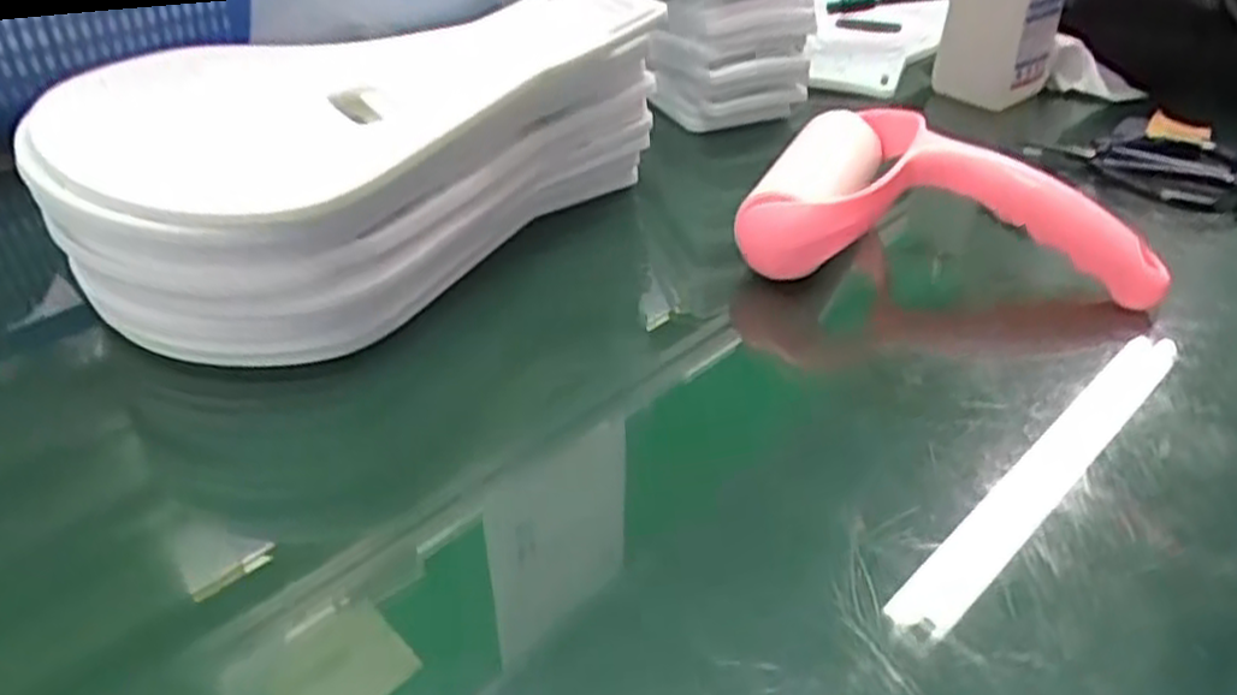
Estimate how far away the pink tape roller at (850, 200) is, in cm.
42.2
